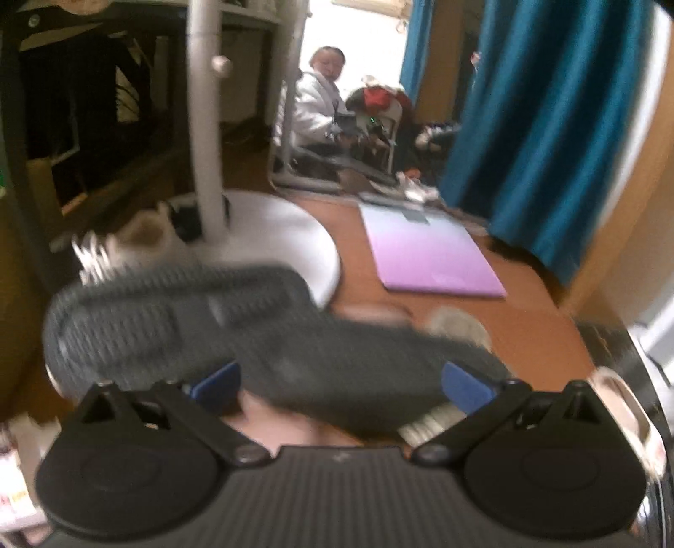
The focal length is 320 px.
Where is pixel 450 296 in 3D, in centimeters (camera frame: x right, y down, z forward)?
(19.2, 1.7, 51.8)

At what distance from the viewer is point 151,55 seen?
62.5cm

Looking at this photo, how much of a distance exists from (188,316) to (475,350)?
29.6cm

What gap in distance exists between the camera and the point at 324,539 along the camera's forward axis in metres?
0.037

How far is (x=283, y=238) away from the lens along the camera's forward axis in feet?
1.641

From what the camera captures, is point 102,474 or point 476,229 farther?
point 476,229

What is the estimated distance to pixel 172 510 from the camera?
0.123ft

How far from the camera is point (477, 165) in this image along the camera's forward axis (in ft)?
1.929

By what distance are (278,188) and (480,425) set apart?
2.272ft

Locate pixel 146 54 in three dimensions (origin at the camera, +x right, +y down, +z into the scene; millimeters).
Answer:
(-584, -705, 611)

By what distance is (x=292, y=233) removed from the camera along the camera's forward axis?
1.691ft

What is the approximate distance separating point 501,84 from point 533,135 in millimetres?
125

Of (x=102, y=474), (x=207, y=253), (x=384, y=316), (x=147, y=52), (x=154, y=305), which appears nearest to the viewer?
(x=102, y=474)

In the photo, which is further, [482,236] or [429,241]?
[482,236]

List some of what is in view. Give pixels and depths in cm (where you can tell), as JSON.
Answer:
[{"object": "blue curtain", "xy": [547, 126], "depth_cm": 45.8}, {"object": "purple scale", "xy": [429, 257], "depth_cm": 56.4}, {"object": "person", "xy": [319, 100]}, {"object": "grey-soled shoe", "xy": [458, 324], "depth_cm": 43.5}, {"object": "dark grey shoe", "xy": [202, 320], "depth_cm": 25.8}]

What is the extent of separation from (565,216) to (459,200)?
0.246 metres

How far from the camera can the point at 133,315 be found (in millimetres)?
225

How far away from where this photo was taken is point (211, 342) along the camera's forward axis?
24.8 centimetres
